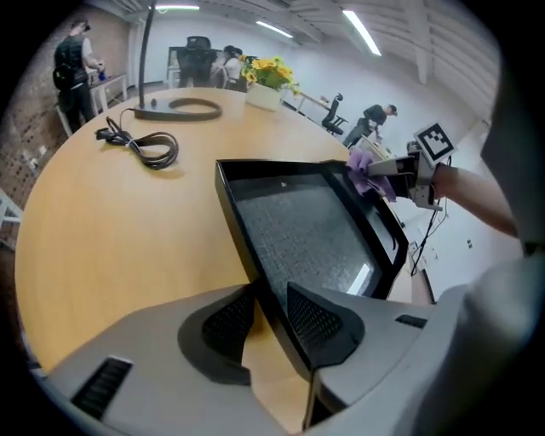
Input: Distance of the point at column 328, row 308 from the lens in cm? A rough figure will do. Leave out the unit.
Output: 6
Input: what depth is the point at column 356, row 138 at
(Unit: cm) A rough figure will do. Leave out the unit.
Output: 223
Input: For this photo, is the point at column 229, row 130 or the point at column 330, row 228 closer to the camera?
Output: point at column 330, row 228
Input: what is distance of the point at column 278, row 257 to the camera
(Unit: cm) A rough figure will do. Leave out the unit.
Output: 13
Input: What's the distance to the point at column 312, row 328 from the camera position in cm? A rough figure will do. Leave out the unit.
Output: 7
